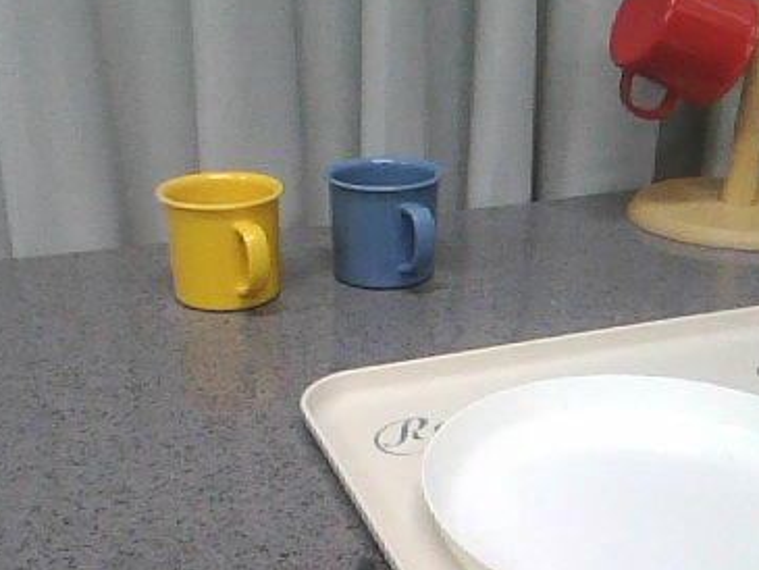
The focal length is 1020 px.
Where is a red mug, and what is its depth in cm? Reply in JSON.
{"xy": [681, 34], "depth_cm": 65.0}
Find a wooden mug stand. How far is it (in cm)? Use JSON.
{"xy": [741, 211], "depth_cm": 74.6}
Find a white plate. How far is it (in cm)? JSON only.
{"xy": [658, 516], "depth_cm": 40.8}
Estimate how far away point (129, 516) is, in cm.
42.4
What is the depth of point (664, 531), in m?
0.40
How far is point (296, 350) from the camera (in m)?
0.57
